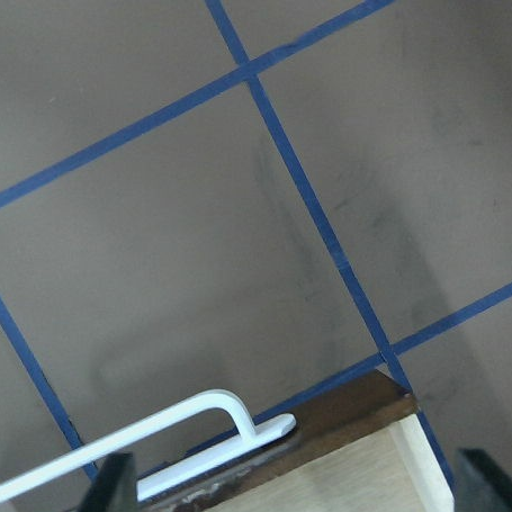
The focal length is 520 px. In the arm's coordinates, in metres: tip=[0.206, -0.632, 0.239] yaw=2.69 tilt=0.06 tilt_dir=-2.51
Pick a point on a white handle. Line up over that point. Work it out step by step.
White handle: pixel (253, 436)
Where the gripper would land: (259, 334)
Offset right in the picture ≈ -0.009 m
Offset up in the picture ≈ -0.028 m
Picture right, in the arm's axes = (cos(yaw), sin(yaw)) = (cos(2.69), sin(2.69)) = (-0.900, 0.436)
Picture up, in the arm's axes = (-sin(yaw), cos(yaw)) = (-0.436, -0.900)
Move = offset right × picture right + offset up × picture up = -0.009 × (-0.900, 0.436) + (-0.028) × (-0.436, -0.900) = (0.020, 0.021) m
Target = tip + move = (0.206, -0.632) + (0.020, 0.021) = (0.226, -0.611) m
Length of the move = √(0.020² + 0.021²) = 0.029 m
Lined up before moving (within 0.02 m)? 0.029 ≥ 0.02, so no
